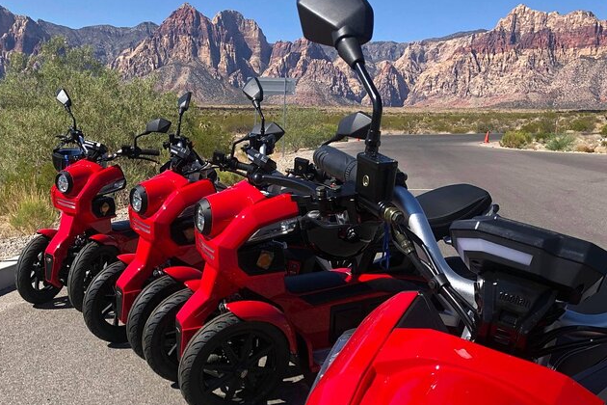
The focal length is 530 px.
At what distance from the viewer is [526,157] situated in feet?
67.7

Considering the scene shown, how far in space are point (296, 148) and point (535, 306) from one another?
25705 millimetres

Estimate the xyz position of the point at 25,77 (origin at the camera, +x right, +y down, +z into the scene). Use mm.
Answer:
(-9219, -4138, 17557)

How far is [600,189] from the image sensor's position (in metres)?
11.7

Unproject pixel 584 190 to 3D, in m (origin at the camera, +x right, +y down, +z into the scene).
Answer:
(6.07, -0.26, 11.57)

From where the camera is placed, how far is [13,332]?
4046 mm

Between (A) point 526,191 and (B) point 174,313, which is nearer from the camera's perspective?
(B) point 174,313

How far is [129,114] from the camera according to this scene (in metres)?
11.3

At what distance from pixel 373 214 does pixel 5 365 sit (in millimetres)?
2891

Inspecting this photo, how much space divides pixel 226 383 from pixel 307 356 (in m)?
0.50

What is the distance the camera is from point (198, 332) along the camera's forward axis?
9.03 ft

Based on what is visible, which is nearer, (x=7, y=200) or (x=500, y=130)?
(x=7, y=200)

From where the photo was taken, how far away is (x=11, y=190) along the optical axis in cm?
819

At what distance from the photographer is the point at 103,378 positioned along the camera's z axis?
3407mm

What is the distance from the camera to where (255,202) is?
9.53 feet

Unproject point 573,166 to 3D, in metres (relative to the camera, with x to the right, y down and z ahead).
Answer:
(8.57, -1.15, 16.98)

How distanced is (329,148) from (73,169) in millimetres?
2725

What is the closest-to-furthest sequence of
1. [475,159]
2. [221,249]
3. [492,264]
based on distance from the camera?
[492,264]
[221,249]
[475,159]

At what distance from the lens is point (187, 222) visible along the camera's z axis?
390 centimetres

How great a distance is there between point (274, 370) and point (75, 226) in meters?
2.37

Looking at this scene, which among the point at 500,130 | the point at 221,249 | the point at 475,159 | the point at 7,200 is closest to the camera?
the point at 221,249

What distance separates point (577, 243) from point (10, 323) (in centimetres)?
431

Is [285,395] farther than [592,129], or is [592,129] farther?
[592,129]
